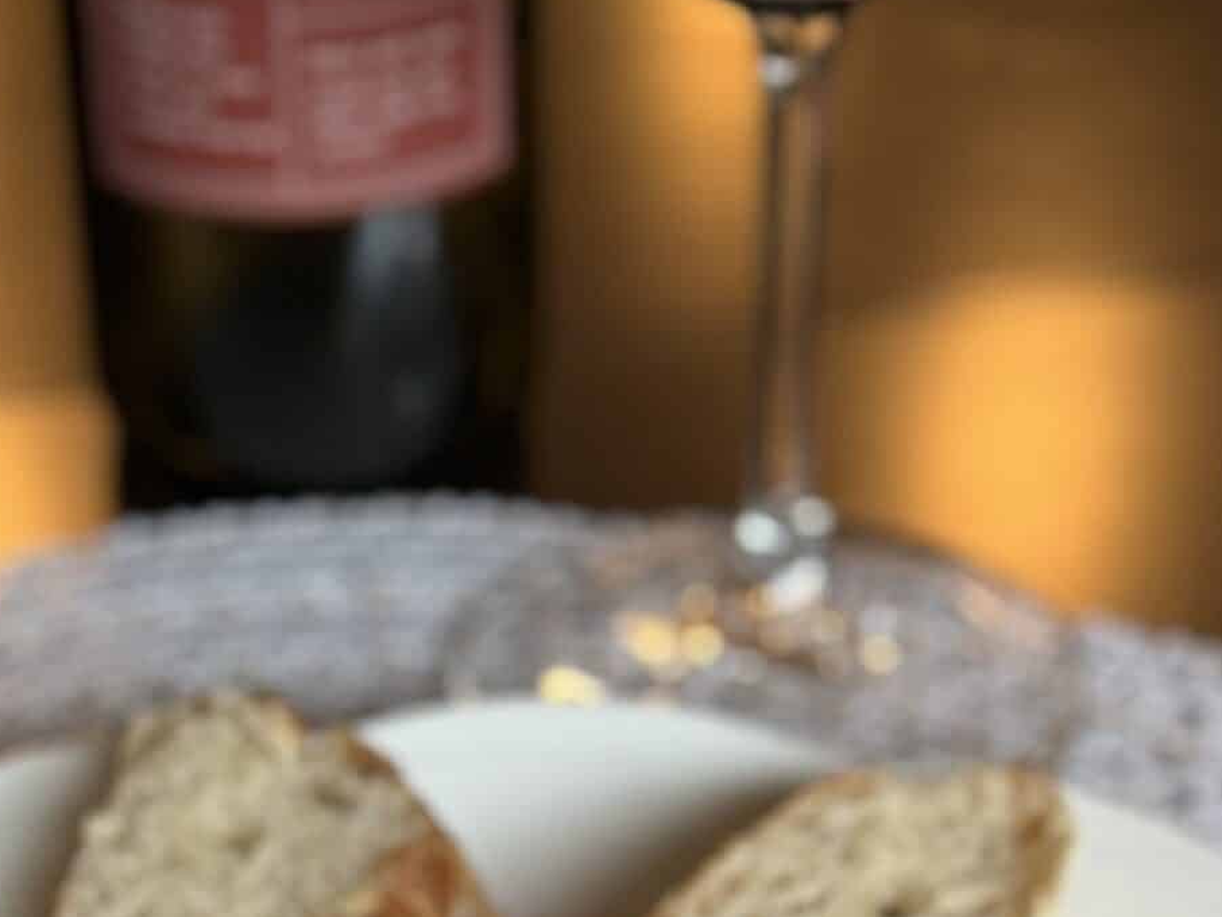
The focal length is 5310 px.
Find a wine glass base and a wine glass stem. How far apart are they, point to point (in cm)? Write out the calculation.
Wine glass base: pixel (785, 643), depth ≈ 73.7 cm
Wine glass stem: pixel (788, 316), depth ≈ 70.4 cm
Gap in the image plane ≈ 4.0 cm
Depth gap = 73.7 - 70.4 = 3.3 cm
Distance = √(gap in the image plane² + depth gap²) = √(4.0² + 3.3²) = 5.2 cm
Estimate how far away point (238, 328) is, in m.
0.74
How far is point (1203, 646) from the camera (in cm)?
72.6
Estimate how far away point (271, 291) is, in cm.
73.9
